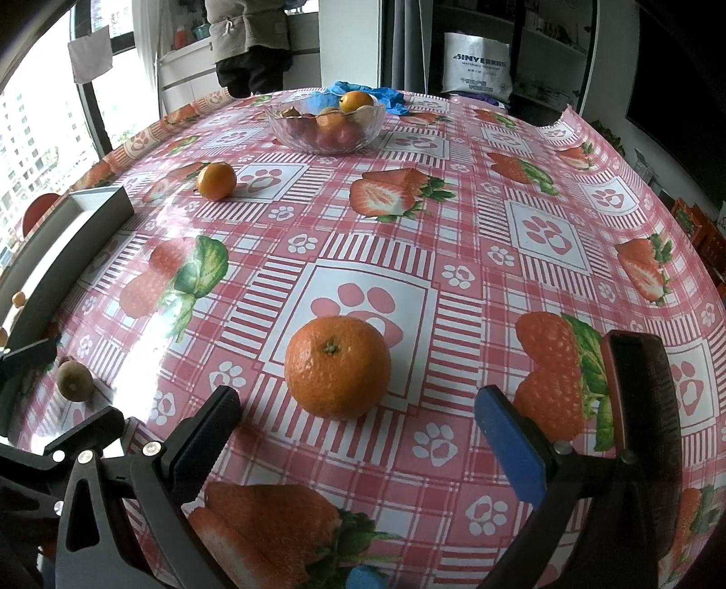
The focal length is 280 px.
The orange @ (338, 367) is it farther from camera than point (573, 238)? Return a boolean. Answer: false
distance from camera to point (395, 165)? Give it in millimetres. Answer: 229 mm
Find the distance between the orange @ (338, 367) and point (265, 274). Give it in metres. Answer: 0.089 m
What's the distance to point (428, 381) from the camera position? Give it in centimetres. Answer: 11.6 cm
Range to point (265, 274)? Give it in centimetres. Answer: 15.4 cm
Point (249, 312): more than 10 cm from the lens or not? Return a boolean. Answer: true
